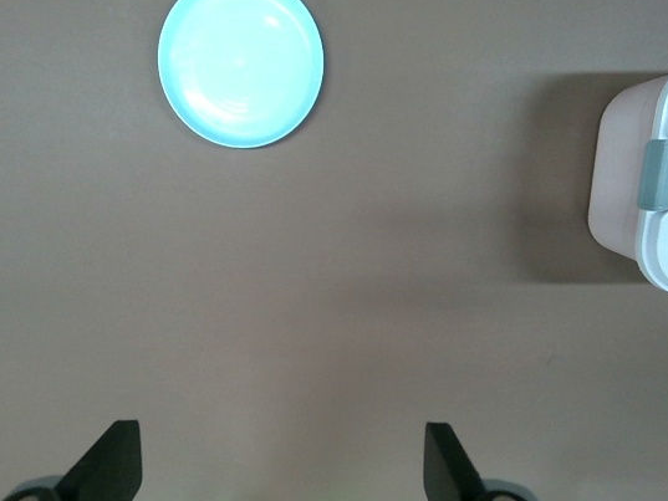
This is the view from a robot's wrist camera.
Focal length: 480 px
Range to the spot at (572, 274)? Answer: Relative to the camera, the spot at (572, 274) sits at a depth of 635 mm.
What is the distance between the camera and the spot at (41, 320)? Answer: The spot at (41, 320) has a depth from the camera of 600 mm.
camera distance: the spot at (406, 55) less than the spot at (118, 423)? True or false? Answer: false
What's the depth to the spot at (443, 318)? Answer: The estimated depth of the spot at (443, 318) from the camera is 636 mm.
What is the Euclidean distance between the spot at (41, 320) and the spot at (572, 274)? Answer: Going straight from the spot at (41, 320) to the spot at (572, 274) covers 690 mm.
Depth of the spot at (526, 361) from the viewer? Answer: The spot at (526, 361) appears at a camera distance of 655 mm.
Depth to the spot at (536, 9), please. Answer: The depth of the spot at (536, 9) is 570 mm.
